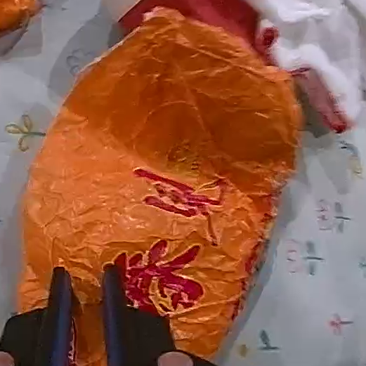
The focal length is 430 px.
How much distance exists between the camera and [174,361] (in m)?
0.081

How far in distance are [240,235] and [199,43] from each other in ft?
0.215

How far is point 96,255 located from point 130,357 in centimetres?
4.7

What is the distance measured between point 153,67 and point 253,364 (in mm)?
121

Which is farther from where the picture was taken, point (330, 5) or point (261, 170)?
point (330, 5)

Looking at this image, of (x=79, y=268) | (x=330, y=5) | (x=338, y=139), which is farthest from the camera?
(x=338, y=139)

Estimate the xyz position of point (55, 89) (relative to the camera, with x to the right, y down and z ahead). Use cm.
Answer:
(-5.0, -3.7, 16.3)

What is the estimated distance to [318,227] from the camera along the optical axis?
0.201 meters

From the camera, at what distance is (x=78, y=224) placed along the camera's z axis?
0.129 meters

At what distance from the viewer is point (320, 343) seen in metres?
0.182

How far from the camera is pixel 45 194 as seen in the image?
0.131 meters

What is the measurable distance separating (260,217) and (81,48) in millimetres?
101

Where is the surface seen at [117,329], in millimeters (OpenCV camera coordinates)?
(-14, 33, 93)

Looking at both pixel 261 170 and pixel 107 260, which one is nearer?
pixel 107 260

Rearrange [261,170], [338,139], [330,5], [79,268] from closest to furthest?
[79,268] → [261,170] → [330,5] → [338,139]

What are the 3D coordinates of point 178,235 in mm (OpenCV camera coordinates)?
(-1, 17, 139)

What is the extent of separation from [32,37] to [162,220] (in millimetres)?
96

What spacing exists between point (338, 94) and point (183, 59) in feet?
0.229

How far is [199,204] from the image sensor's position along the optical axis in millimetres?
146

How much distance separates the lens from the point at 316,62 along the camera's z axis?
6.74 inches

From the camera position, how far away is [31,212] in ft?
0.421

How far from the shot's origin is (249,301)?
0.565ft

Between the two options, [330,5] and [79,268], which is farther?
[330,5]
